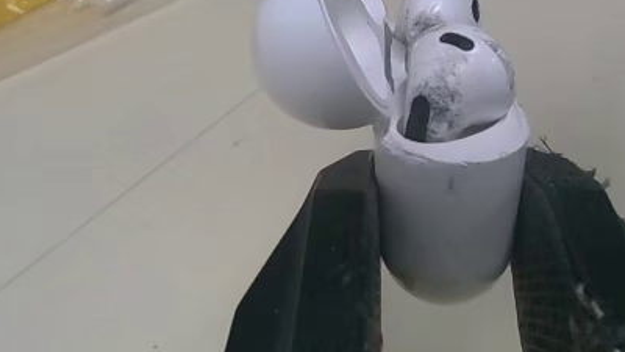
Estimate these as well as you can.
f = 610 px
- Turning the photo upside down by spinning it 180 degrees, on which side would the earbud at pixel 460,75 appear, right or left?
- Left.
- From the camera's angle, does the lid head right if it's pushed away from the earbud at pixel 460,75?
- No.
